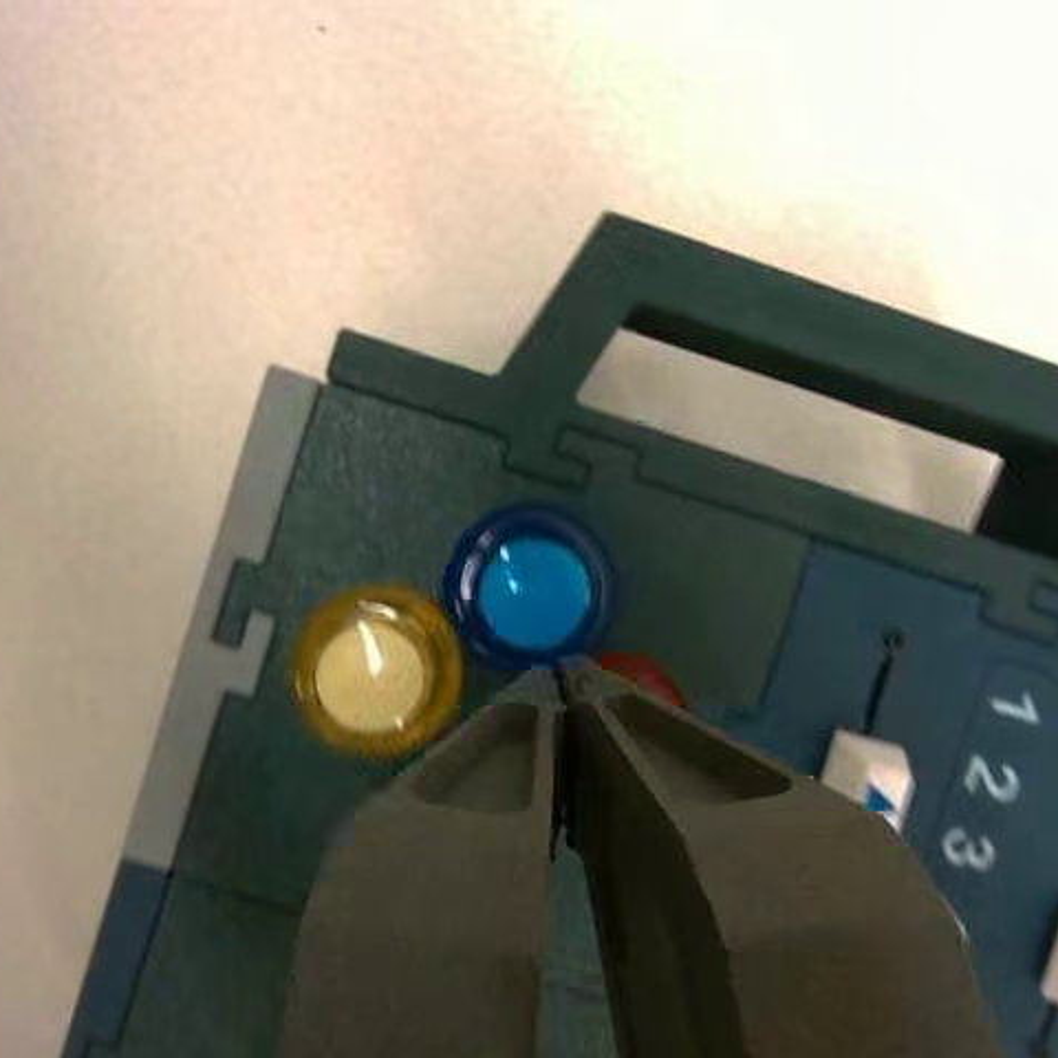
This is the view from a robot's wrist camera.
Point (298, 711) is 87mm above the work surface.
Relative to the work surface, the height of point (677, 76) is 0mm.
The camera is 265mm above the work surface.
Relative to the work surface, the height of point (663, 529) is 88mm.
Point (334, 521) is 87mm above the work surface.
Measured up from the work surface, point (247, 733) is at 87mm.
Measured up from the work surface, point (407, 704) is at 95mm.
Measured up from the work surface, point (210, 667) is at 86mm.
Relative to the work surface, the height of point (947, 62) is 0mm.
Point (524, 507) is 89mm above the work surface.
